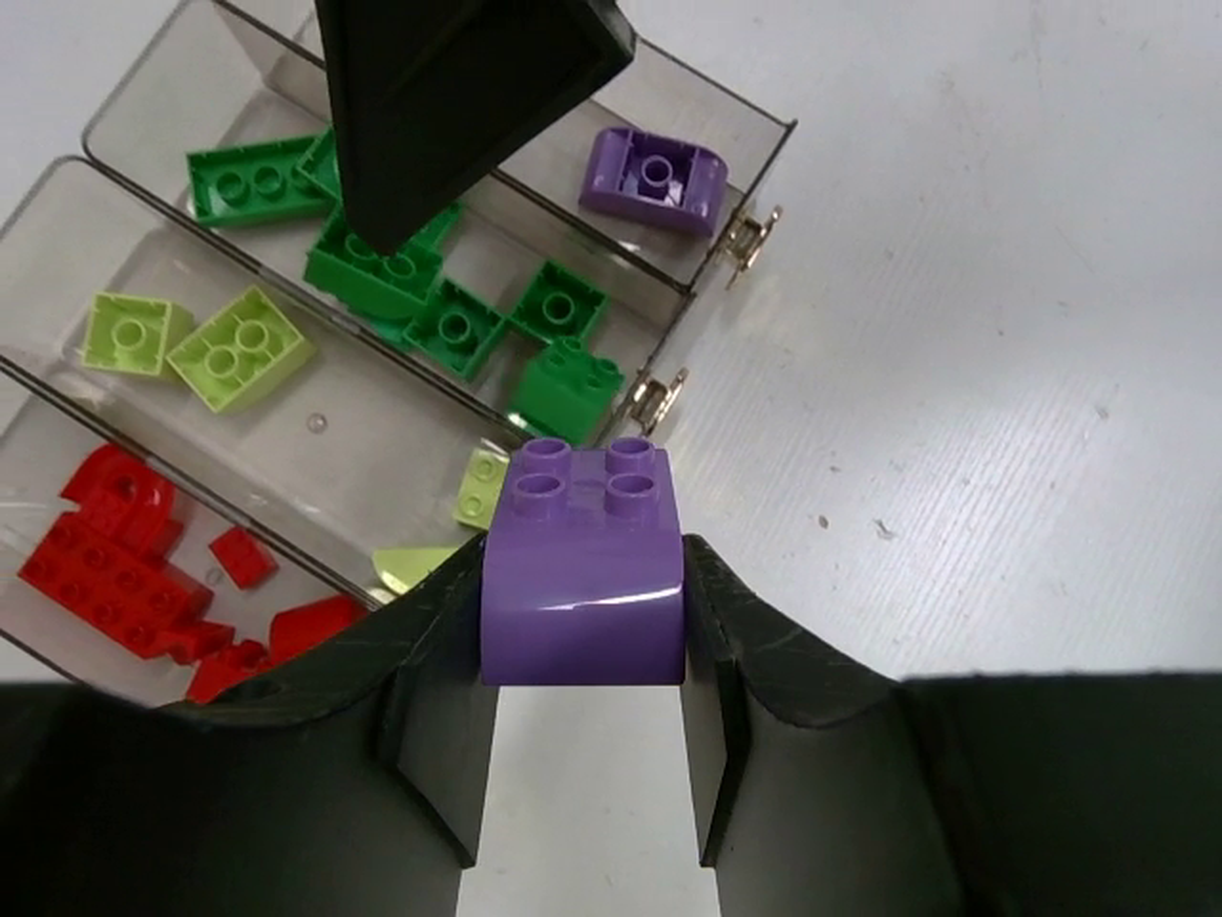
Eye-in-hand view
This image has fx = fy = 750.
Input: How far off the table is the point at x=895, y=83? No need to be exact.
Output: About 0 mm.
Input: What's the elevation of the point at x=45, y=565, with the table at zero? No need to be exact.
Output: About 23 mm.
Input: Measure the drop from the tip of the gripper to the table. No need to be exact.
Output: About 181 mm.
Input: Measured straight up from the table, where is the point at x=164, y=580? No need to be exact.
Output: About 19 mm.
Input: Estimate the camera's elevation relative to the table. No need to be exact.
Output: About 332 mm.
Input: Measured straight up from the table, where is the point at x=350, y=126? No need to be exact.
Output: About 180 mm.
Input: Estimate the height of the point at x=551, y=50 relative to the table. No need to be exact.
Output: About 198 mm.
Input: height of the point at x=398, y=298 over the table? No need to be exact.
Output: About 35 mm.
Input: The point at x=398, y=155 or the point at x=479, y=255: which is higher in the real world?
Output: The point at x=398, y=155.
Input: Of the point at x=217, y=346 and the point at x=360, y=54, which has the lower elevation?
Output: The point at x=217, y=346.
